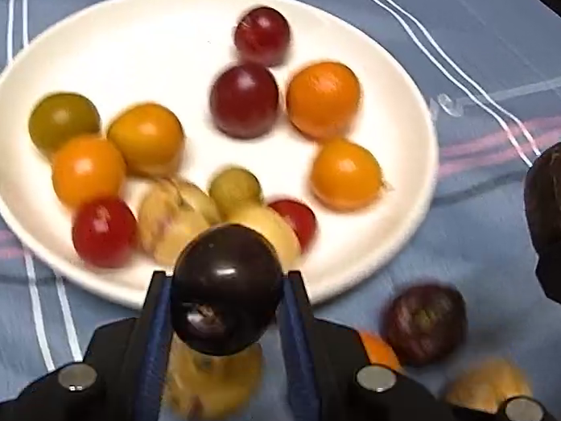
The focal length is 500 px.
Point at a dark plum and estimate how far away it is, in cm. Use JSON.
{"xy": [224, 292], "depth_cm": 10.4}
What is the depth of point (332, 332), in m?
0.093
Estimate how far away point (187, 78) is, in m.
0.322
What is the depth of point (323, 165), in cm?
24.0
